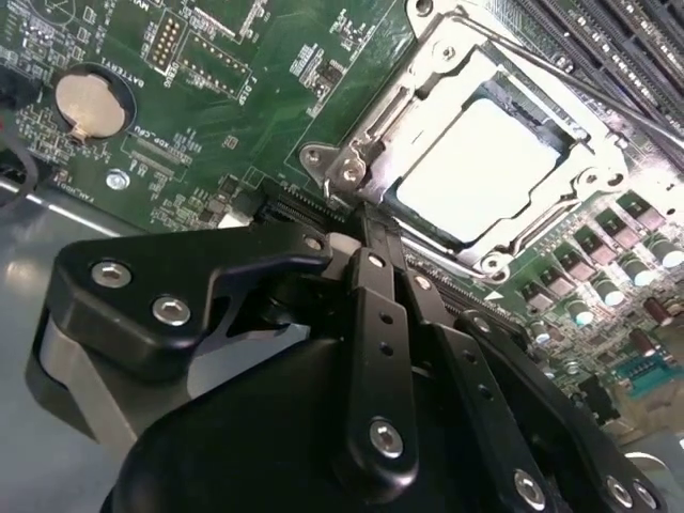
Between the spot at x=348, y=83 and the spot at x=182, y=335, the greater distance from the camera belongs to the spot at x=348, y=83.
Straight-line distance, the spot at x=234, y=214 to the cpu at x=483, y=162: 8.4 cm.
The estimated distance from the spot at x=348, y=83 to the spot at x=186, y=320 is 9.2 cm.
Measured in 3D, the distance from the spot at x=182, y=335 to the spot at x=248, y=278 is 2.8 cm.
